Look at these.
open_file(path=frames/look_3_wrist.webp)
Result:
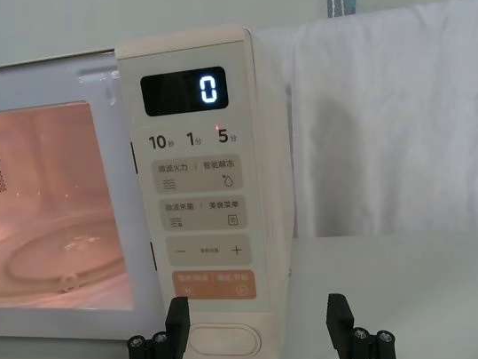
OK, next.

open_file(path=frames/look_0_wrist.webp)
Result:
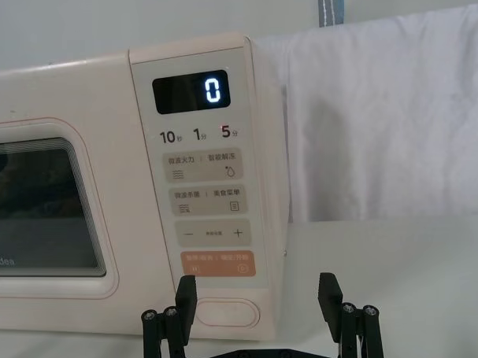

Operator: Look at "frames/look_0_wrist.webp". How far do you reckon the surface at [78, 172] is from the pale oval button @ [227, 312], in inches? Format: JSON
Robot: {"result_in": 6.5}
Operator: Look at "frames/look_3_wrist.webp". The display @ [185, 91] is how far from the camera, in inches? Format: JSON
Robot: {"result_in": 8.2}
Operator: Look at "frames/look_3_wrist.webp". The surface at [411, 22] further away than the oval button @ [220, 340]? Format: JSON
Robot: {"result": true}
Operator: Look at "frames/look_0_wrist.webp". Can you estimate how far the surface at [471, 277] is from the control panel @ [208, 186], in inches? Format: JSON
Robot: {"result_in": 12.1}
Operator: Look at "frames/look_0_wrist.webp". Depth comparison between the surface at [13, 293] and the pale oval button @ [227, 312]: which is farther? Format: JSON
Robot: {"result": "surface at [13, 293]"}
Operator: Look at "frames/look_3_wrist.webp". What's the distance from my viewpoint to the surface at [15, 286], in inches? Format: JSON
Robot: {"result_in": 13.2}
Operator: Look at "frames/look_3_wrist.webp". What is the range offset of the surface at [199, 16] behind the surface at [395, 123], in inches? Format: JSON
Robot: {"result_in": 6.9}
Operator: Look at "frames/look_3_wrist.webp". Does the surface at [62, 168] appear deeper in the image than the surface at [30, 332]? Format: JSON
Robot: {"result": true}
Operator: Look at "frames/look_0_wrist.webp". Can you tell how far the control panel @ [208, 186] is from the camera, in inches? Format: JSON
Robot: {"result_in": 8.8}
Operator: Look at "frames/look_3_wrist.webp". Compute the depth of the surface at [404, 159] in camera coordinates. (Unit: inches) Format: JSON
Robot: {"result_in": 20.9}
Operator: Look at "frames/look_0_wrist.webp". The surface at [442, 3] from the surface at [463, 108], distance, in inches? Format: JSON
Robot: {"result_in": 9.8}
